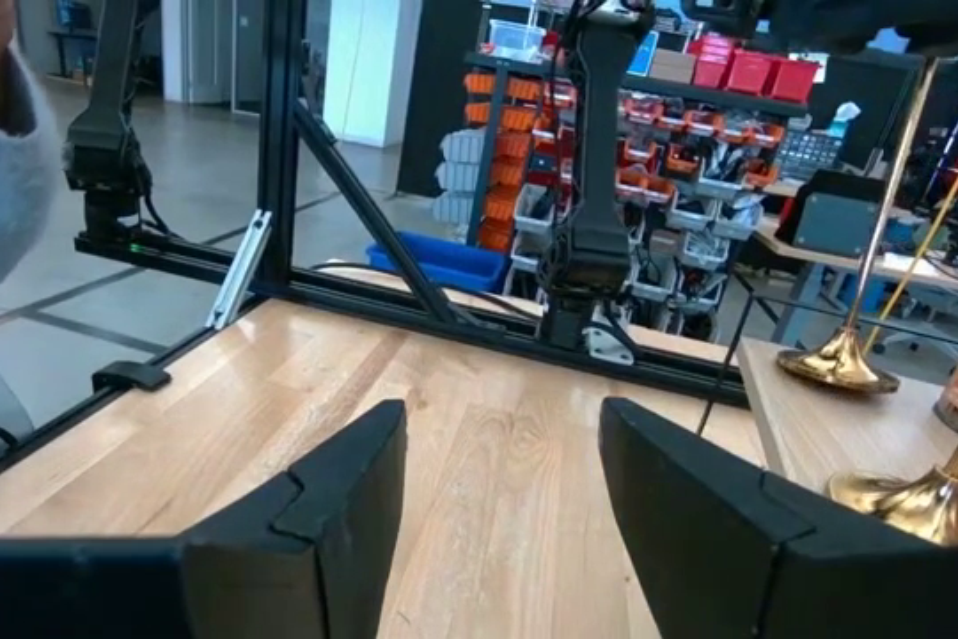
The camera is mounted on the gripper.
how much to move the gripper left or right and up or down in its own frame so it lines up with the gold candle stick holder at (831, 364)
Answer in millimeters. 232 mm right, then 95 mm down
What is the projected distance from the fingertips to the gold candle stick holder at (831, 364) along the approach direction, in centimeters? around 23.3 cm
